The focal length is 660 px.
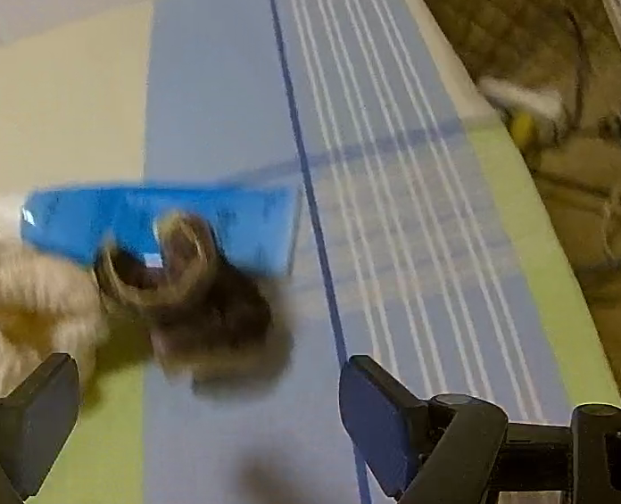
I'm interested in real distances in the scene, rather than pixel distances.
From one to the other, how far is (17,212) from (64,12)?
18.8 cm

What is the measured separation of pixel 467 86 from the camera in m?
0.29

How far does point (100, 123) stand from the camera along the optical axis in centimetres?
31.9

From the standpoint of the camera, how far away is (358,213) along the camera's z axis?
260 millimetres

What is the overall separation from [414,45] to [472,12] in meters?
0.37

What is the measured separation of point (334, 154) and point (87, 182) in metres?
0.12

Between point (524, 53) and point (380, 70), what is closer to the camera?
point (380, 70)

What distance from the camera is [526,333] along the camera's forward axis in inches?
8.61

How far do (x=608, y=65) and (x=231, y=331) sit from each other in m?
0.62

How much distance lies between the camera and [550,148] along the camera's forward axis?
61.1 centimetres

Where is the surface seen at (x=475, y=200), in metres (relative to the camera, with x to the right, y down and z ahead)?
(0.064, -0.019, 0.253)

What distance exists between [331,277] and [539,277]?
7.6cm

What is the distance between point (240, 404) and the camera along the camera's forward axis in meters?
0.22

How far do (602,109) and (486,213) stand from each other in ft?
1.53

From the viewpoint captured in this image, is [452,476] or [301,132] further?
[301,132]

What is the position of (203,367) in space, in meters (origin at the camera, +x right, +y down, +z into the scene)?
(-0.037, 0.041, 0.232)

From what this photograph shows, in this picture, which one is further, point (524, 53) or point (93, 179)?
point (524, 53)

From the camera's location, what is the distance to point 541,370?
0.688ft

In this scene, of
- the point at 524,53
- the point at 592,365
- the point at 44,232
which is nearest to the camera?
the point at 592,365

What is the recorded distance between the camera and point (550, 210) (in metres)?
0.57

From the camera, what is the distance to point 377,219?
0.841 ft

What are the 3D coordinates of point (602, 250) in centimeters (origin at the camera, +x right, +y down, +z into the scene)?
(25.7, 0.2, 54.3)

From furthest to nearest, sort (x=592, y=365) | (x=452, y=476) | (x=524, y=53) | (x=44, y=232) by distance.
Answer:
(x=524, y=53)
(x=44, y=232)
(x=592, y=365)
(x=452, y=476)
